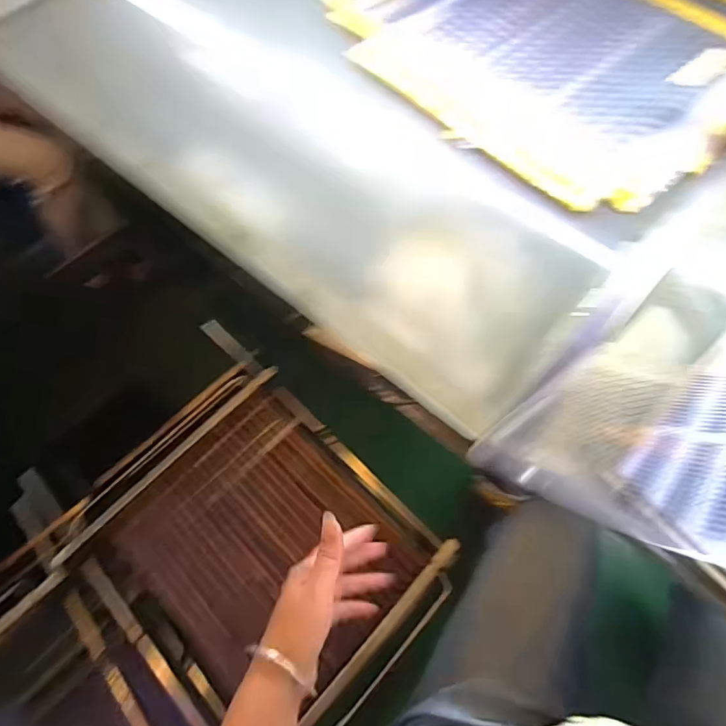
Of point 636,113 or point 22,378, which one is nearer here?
point 636,113

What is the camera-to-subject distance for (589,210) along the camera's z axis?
0.533 m

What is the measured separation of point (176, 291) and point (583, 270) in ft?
3.787

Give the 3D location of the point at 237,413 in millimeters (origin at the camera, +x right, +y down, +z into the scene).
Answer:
(-204, 85, 836)

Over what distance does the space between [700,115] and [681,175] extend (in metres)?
0.087

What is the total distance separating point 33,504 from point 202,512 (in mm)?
298

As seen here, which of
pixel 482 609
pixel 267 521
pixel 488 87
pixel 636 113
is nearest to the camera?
pixel 482 609

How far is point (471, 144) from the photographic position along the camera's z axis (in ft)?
1.985

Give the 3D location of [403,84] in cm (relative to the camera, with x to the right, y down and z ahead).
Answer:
(5.8, -38.3, 66.5)

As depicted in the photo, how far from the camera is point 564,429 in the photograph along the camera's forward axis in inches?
13.77

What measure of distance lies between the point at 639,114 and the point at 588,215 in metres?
0.160

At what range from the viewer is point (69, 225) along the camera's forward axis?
1.294m

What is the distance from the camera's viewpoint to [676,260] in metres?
0.488

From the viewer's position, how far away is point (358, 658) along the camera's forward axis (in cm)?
63.4

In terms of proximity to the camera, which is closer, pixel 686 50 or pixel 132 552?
pixel 686 50

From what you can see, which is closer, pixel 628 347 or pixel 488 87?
pixel 628 347

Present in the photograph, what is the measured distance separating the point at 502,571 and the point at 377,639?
244 mm

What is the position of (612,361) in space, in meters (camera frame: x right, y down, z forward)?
(0.235, -0.001, 0.438)

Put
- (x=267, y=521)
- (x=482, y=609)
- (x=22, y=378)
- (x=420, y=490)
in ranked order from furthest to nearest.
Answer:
1. (x=22, y=378)
2. (x=420, y=490)
3. (x=267, y=521)
4. (x=482, y=609)

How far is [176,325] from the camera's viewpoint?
1401mm

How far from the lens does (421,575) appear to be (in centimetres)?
66.7

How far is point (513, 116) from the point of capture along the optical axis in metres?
0.602

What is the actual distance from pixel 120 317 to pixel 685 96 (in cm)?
132.9
